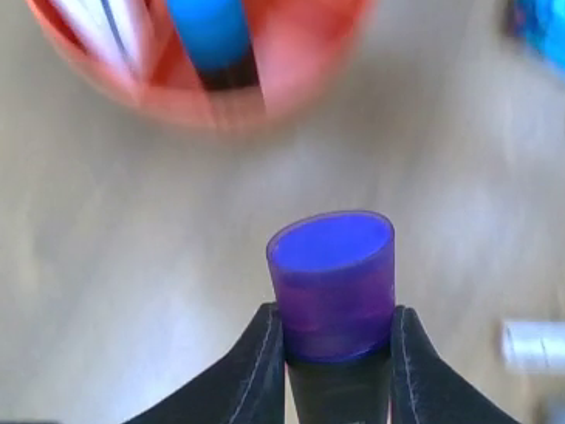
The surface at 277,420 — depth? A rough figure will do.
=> Roughly 11 centimeters from the viewpoint.
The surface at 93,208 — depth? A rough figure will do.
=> Roughly 34 centimeters from the viewpoint.
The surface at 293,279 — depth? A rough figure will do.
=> Roughly 12 centimeters from the viewpoint.
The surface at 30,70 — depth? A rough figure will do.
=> Roughly 34 centimeters from the viewpoint.
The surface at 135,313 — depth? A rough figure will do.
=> Roughly 34 centimeters from the viewpoint.
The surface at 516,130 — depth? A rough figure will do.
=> Roughly 35 centimeters from the viewpoint.
